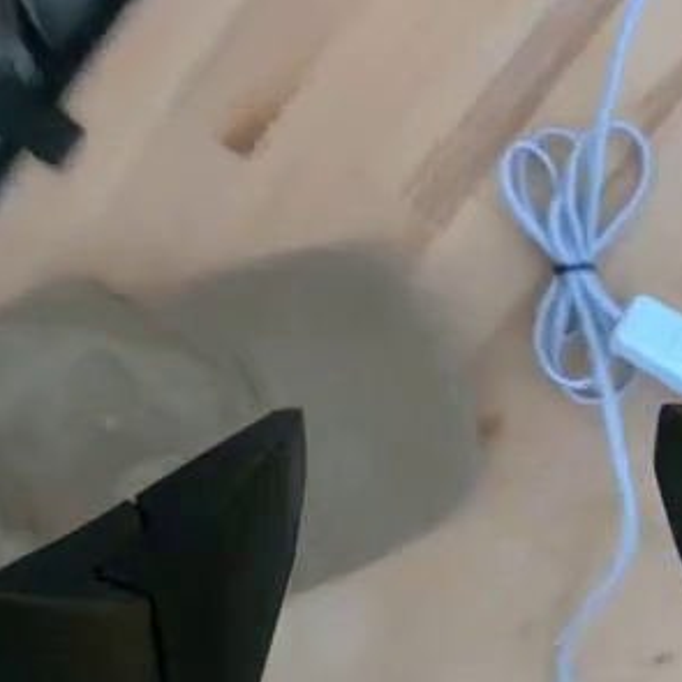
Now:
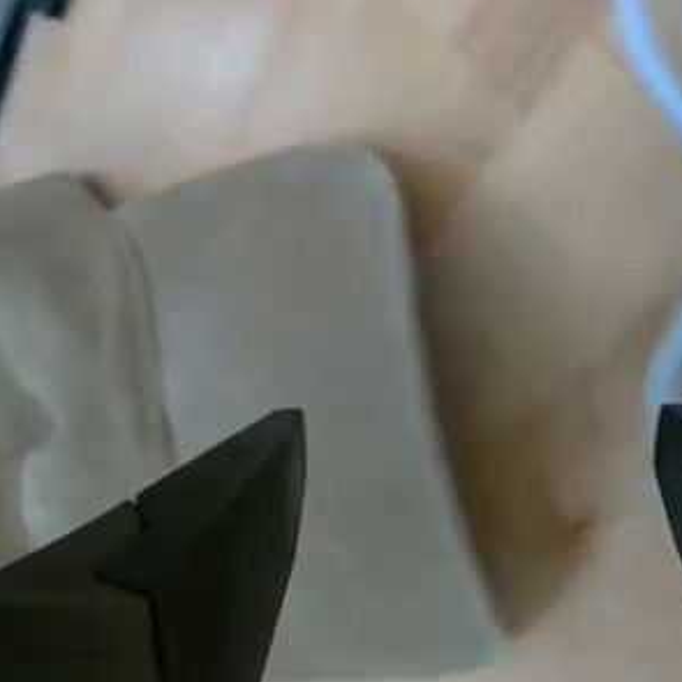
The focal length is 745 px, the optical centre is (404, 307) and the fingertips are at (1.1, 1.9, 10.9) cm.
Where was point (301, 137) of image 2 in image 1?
[288, 247]
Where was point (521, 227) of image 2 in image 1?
[443, 283]
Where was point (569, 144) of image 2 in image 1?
[467, 241]
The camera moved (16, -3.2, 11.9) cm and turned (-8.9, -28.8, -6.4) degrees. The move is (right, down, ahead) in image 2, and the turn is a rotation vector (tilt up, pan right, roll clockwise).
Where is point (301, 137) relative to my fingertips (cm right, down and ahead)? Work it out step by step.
Match in image 1: (288, 247)
Lens distortion: small
With the camera's turn undone = (288, 247) rotated by (8.9, 28.8, 6.4) degrees = (692, 128)
Parallax in x = 692 - 301 = 391 px
Pixels from centre = 692 - 404 = 288 px
Depth = (focal length * move right - pixels from centre * move ahead) / parallax = (745 * 16 - 288 * 11.9) / 391 = (11920 - 3427.2) / 391 = 8492.8 / 391 = 21.7 cm
Right of the camera = (x - centre x) * depth / focal length = (301 - 404) * 21.7 / 745 = -3.0 cm
Down from the camera = (y - centre y) * depth / focal length = (137 - 307) * 21.7 / 745 = -5.0 cm
From the fingertips = (right, down, depth) - fingertips = (-3.0, -5.0, 21.7) - (1.1, 1.9, 10.9) = (-4.1, -6.9, 10.8) cm
Is that point where the fingertips would close? no
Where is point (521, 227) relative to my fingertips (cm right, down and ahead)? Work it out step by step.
Match in image 1: (443, 283)
Lens distortion: small
With the camera's turn undone = (443, 283) rotated by (8.9, 28.8, 6.4) degrees = (882, 178)
Parallax in x = 882 - 521 = 361 px
Pixels from centre = 882 - 404 = 478 px
Depth = (focal length * move right - pixels from centre * move ahead) / parallax = (745 * 16 - 478 * 11.9) / 361 = (11920 - 5688.2) / 361 = 6231.8 / 361 = 17.3 cm
Right of the camera = (x - centre x) * depth / focal length = (521 - 404) * 17.3 / 745 = 2.7 cm
Down from the camera = (y - centre y) * depth / focal length = (227 - 307) * 17.3 / 745 = -1.9 cm
From the fingertips = (right, down, depth) - fingertips = (2.7, -1.9, 17.3) - (1.1, 1.9, 10.9) = (1.6, -3.8, 6.4) cm
Is that point where the fingertips would close? no
